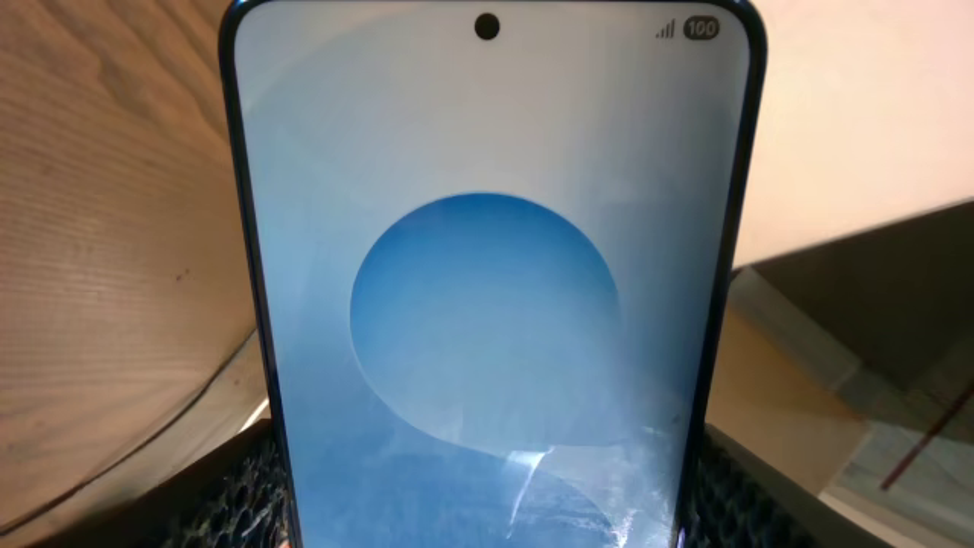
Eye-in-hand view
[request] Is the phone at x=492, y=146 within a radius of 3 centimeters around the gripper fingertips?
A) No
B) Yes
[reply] A)
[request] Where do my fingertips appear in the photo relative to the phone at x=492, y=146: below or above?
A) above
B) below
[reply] B)
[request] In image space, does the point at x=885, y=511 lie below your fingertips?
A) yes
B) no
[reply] A)
